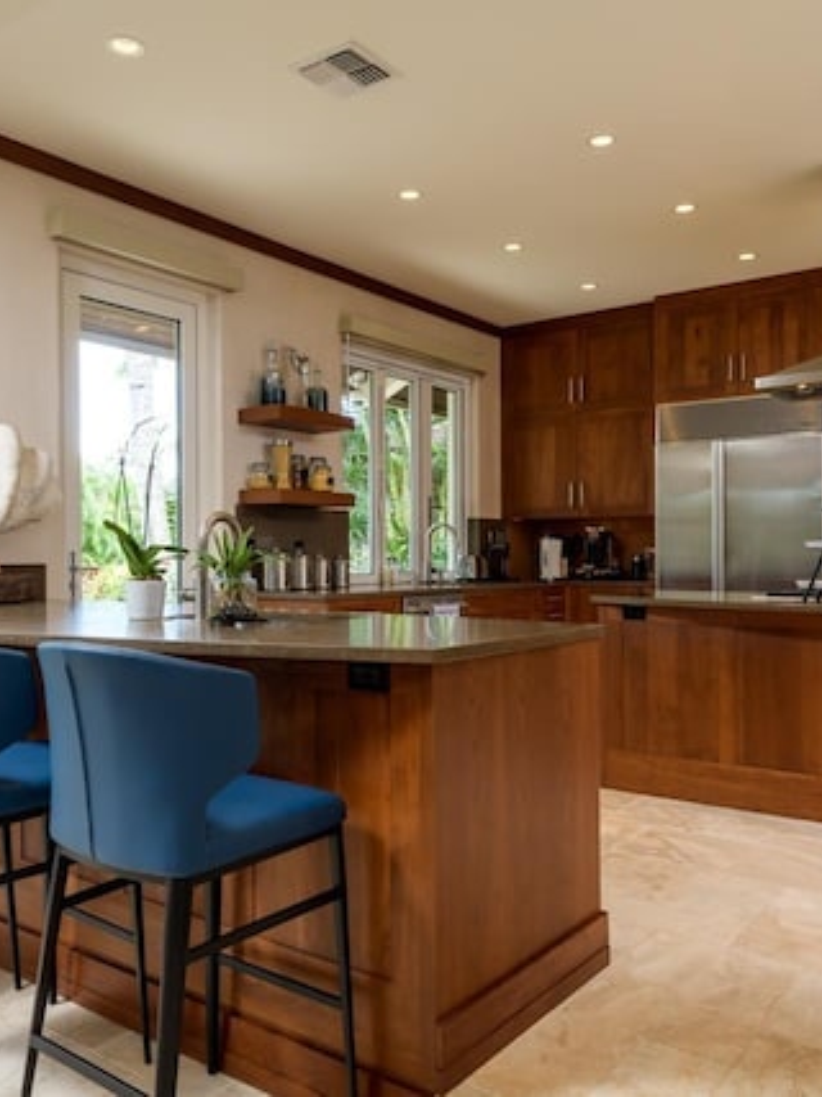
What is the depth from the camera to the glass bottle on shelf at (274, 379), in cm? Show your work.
Opposite edges: (273, 346), (273, 405)
Actual size across the line of sight ≈ 30.6 cm
Size in pixels = 405 − 346 = 59 px
Focal length ≈ 940 px
Distance from the camera = focal length × actual size ÷ size in pixels = 940 × 30.6 ÷ 59 = 487.5 cm
